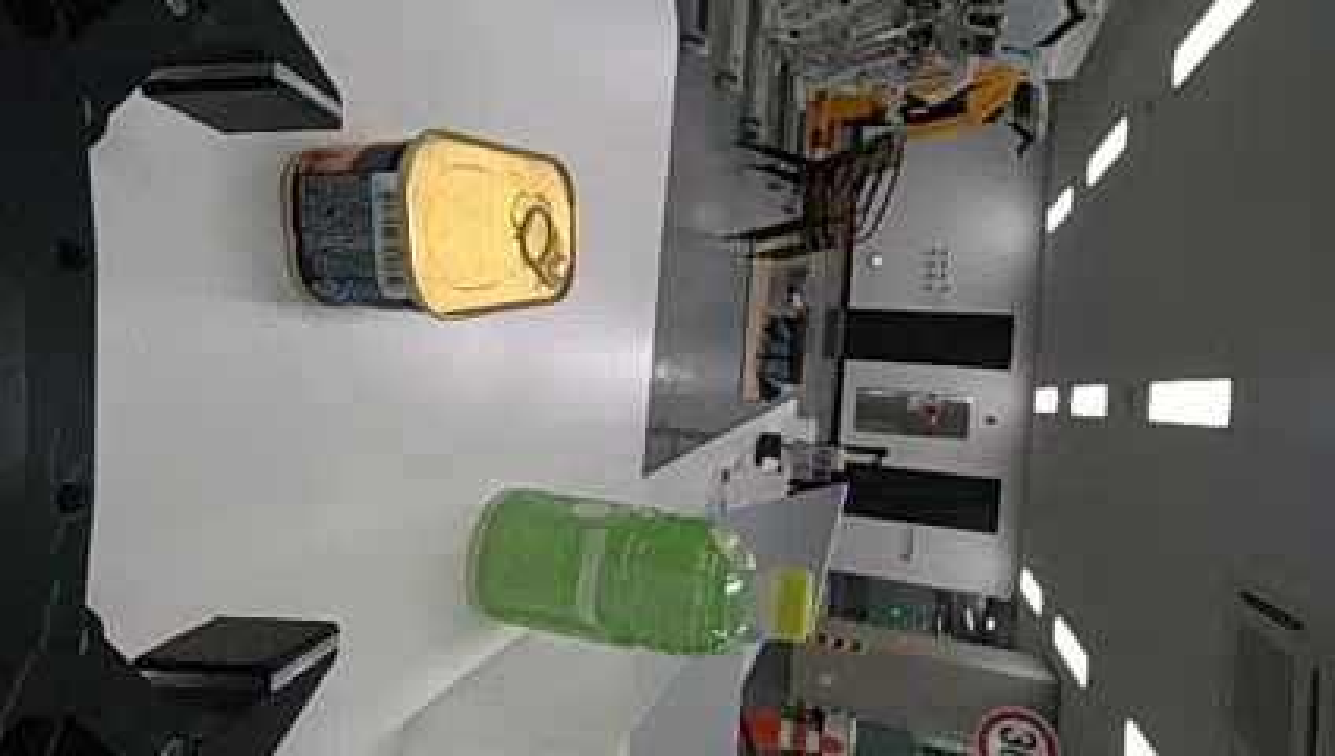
Give me the width of the can, please. (in centimeters) Leave out the unit.
Answer: 5.2
